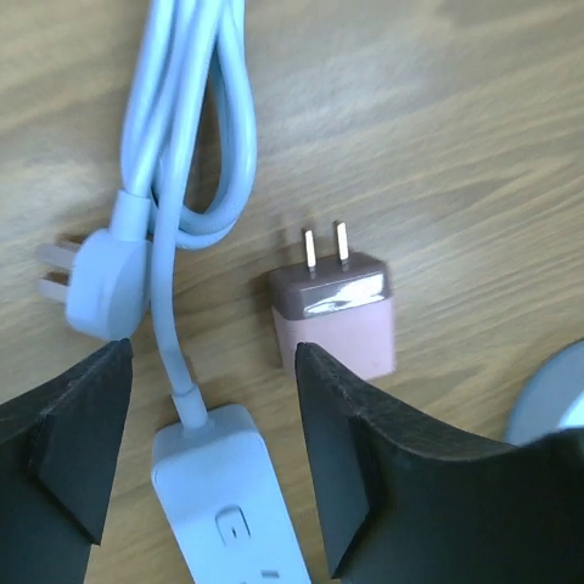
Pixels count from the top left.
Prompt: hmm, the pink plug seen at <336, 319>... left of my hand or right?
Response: right

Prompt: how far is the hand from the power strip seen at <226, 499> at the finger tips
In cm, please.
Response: 6.7

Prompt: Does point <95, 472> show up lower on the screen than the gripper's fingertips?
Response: yes

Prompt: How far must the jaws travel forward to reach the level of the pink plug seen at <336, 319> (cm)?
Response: 1.9

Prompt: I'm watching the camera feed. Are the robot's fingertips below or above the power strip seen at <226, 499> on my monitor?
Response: above

